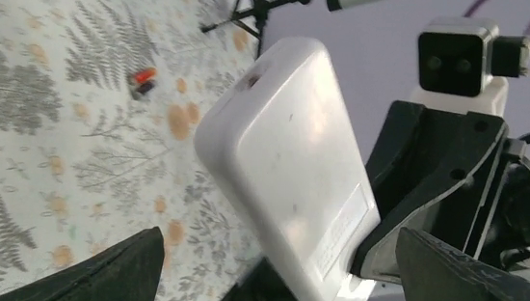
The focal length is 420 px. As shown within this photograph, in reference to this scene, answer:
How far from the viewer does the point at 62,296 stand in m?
0.085

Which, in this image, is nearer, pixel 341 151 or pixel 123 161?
pixel 341 151

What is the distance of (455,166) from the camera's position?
0.693 feet

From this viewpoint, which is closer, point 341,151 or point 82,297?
point 82,297

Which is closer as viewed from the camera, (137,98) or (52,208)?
(52,208)

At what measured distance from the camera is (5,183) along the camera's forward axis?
12.40 inches

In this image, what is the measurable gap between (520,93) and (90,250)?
2.446ft

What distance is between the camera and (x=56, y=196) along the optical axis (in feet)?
1.156

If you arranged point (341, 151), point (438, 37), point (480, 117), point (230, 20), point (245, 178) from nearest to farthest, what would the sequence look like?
point (245, 178) < point (341, 151) < point (480, 117) < point (438, 37) < point (230, 20)

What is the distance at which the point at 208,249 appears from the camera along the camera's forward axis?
0.537 meters

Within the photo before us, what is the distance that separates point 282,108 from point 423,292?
0.069 meters

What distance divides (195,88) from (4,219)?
0.328 metres

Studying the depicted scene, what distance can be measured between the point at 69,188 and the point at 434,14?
68.5cm

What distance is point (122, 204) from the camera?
41.7 cm

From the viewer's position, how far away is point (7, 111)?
1.085ft

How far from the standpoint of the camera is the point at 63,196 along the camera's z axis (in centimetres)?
35.7

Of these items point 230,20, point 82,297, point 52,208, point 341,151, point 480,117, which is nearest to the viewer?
point 82,297

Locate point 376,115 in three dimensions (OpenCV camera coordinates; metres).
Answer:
(0.226, -0.070, 0.838)

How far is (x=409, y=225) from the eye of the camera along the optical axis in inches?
7.68

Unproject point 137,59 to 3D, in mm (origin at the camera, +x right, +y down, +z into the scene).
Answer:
(-145, -103, 492)

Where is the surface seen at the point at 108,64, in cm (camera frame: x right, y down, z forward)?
(-16.1, -8.8, 44.6)

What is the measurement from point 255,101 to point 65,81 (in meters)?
0.325

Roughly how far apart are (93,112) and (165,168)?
0.361 feet
